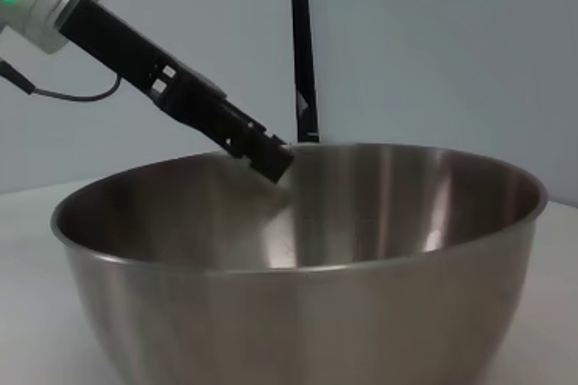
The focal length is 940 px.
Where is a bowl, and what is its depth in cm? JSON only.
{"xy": [326, 306], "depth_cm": 33.3}
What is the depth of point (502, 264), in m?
0.361
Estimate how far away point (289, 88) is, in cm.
100.3
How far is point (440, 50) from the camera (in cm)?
81.6
